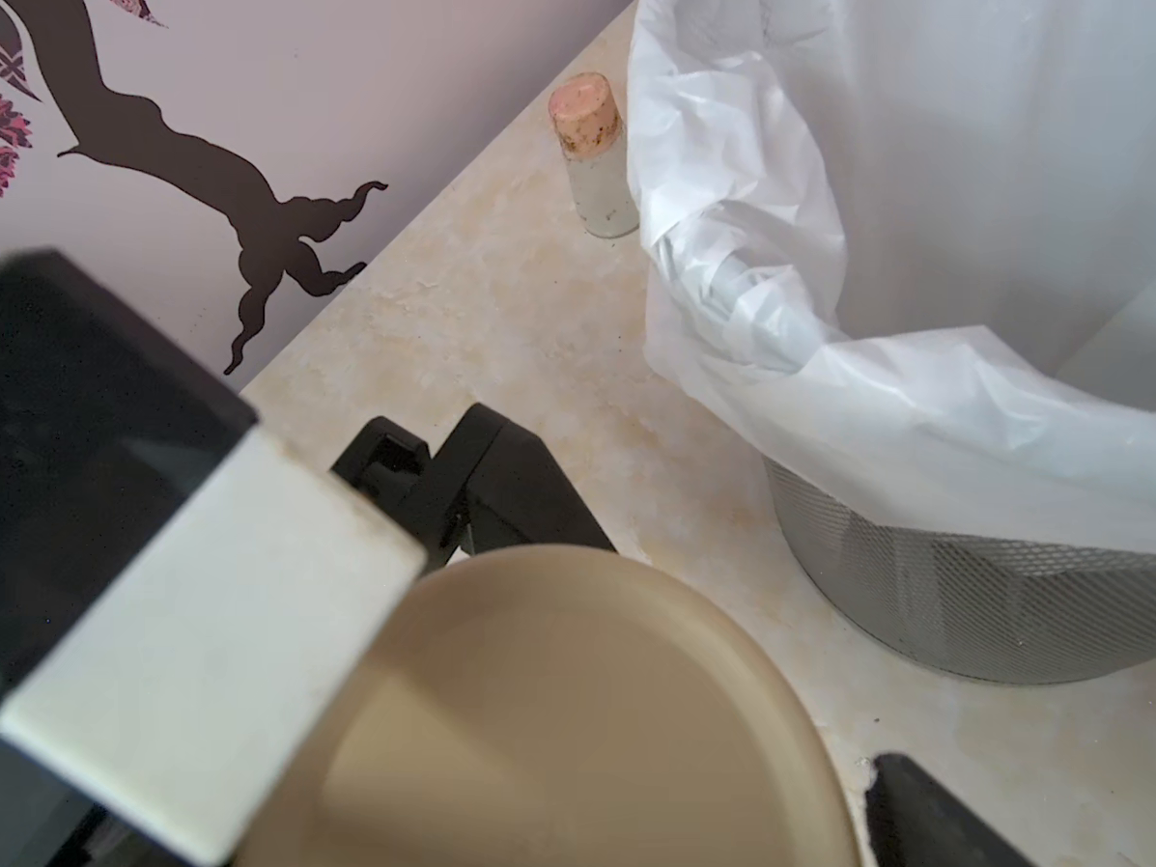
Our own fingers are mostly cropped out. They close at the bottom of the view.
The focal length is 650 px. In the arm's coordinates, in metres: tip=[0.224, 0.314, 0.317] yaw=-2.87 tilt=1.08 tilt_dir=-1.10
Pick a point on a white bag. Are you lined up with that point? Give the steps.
White bag: at (1075, 133)
Spot straight below the gripper: (557, 802)
Gap right in the picture: about 0.178 m
Gap up in the picture: about 0.230 m
Picture right, in the arm's axes = (cos(yaw), sin(yaw)) = (cos(-2.87), sin(-2.87)) = (-0.963, -0.268)
Picture up, in the arm's axes = (-sin(yaw), cos(yaw)) = (0.268, -0.963)
Move = gap right * picture right + gap up * picture up = 0.178 * (-0.963, -0.268) + 0.230 * (0.268, -0.963) = (-0.110, -0.269) m
Goal = tip + move = (0.224, 0.314) + (-0.110, -0.269) = (0.114, 0.045) m
Length of the move = sqrt((-0.110)^2 + (-0.269)^2) = 0.291 m
Lined up (within 0.02 m)? 0.291 >= 0.02, so no
